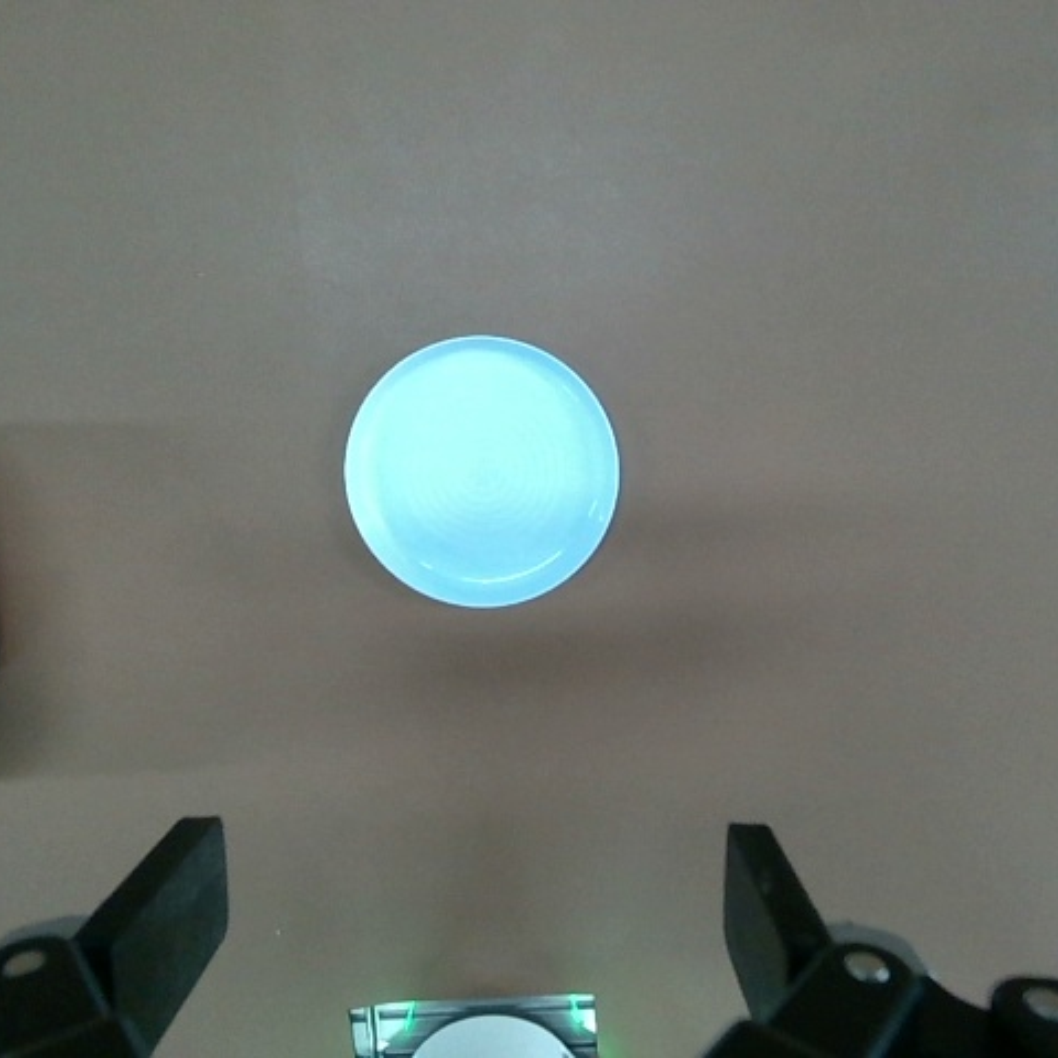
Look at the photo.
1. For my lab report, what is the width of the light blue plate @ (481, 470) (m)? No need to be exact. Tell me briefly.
Side to side, the width of the light blue plate @ (481, 470) is about 0.18 metres.
